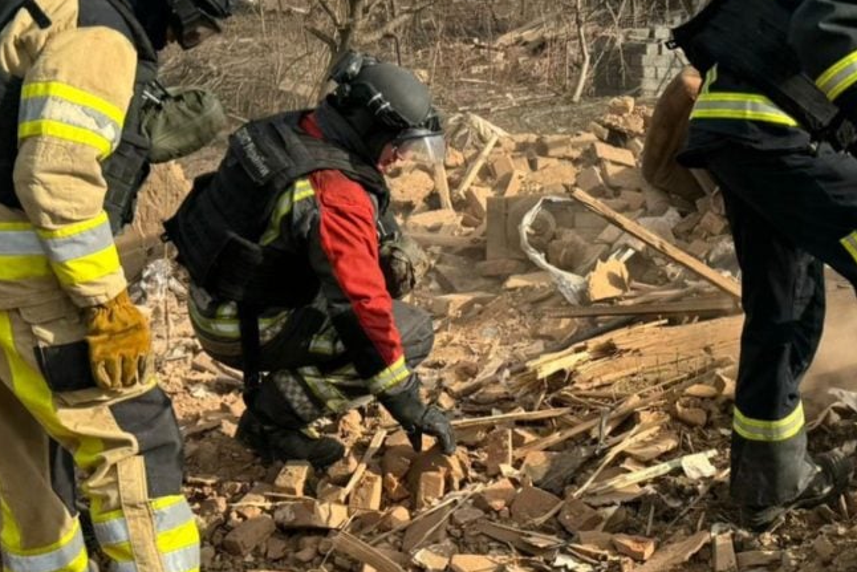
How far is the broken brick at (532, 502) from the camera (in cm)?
428.5
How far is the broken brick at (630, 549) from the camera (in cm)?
392.8
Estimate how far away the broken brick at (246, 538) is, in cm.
416.8
